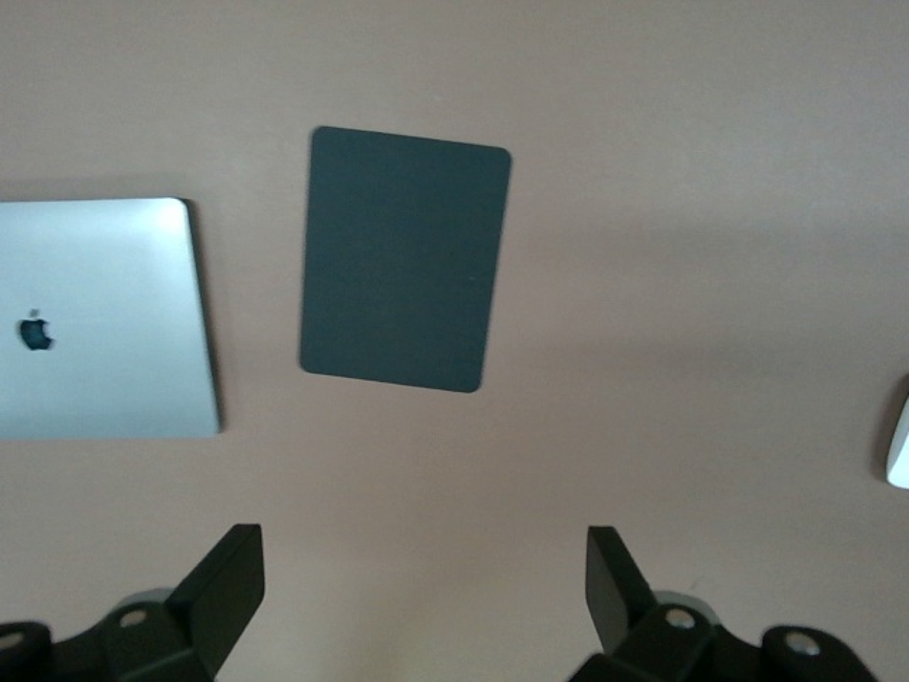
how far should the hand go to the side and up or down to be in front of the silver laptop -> Left 30.1 centimeters, then up 5.5 centimeters
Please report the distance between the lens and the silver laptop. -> Approx. 47.7 centimeters
